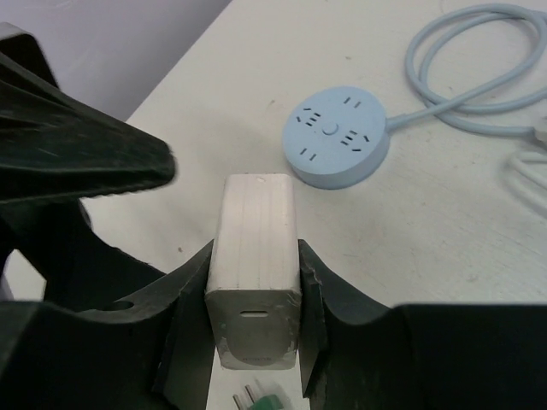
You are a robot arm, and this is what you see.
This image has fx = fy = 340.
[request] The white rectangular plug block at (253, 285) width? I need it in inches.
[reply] 1.1 in
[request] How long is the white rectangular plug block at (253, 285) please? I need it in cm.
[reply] 7.3 cm
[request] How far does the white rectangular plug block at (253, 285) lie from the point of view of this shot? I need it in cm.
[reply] 9.8 cm
